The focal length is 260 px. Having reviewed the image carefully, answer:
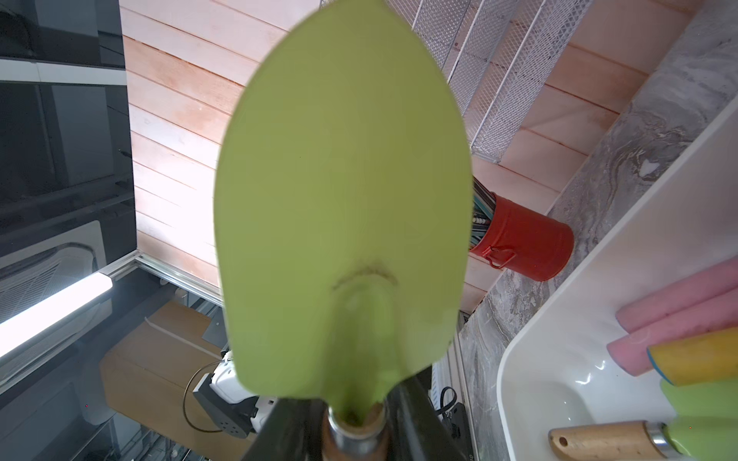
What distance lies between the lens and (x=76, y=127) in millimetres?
1740

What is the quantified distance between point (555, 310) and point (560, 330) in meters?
0.023

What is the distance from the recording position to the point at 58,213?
1707mm

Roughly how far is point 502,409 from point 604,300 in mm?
141

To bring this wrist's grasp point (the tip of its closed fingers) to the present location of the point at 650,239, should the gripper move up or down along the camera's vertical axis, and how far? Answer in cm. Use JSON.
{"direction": "up", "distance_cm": 4.1}

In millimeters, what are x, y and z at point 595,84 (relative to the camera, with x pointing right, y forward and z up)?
(369, 392, 203)

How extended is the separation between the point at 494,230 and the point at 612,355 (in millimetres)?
165

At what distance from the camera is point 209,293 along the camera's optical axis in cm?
77.7

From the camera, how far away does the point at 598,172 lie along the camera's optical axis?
35.1 centimetres

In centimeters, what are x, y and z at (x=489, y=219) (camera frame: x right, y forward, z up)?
(18.3, 34.7, 1.0)

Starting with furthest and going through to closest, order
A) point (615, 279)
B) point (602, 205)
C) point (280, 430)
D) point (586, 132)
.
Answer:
1. point (586, 132)
2. point (602, 205)
3. point (615, 279)
4. point (280, 430)

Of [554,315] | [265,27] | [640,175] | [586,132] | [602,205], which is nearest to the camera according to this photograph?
[554,315]

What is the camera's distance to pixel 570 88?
1.320ft

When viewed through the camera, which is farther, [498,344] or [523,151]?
[523,151]

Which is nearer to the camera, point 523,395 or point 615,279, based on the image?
point 615,279

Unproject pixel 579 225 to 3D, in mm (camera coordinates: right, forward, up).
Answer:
(307, 350, 3)

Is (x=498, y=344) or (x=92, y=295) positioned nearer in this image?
(x=498, y=344)

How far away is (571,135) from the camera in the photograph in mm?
425

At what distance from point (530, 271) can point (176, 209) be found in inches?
32.53

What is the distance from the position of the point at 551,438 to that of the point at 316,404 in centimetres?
30.1

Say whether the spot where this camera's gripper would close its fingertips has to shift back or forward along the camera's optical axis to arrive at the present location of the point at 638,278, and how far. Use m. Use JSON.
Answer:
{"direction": "forward", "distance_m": 0.127}

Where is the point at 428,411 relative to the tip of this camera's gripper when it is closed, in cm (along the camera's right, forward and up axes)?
(1.8, -2.9, 0.7)

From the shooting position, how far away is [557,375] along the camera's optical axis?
27.7 cm

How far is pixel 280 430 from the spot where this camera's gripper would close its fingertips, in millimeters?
36

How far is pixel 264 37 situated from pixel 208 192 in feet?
1.215

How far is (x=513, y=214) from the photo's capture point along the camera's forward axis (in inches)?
13.71

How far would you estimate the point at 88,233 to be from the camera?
1.755 m
